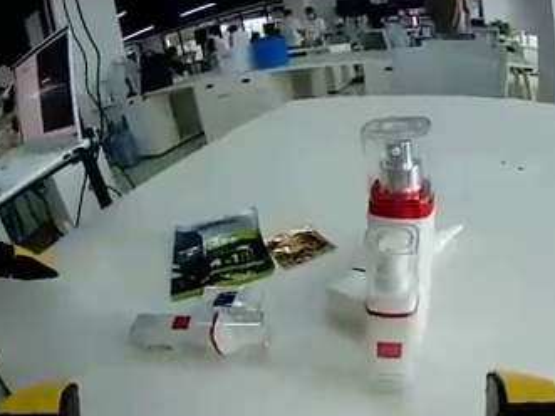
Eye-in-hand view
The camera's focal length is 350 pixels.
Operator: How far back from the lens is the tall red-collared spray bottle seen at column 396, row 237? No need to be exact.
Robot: about 17cm
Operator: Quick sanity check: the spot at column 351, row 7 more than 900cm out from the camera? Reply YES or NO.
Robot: NO
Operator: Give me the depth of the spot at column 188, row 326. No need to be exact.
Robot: about 27cm
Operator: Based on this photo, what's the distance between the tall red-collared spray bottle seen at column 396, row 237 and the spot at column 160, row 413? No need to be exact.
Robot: about 21cm
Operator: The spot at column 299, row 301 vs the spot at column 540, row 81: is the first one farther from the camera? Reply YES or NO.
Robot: NO
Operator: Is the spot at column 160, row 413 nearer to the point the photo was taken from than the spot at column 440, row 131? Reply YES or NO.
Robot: YES
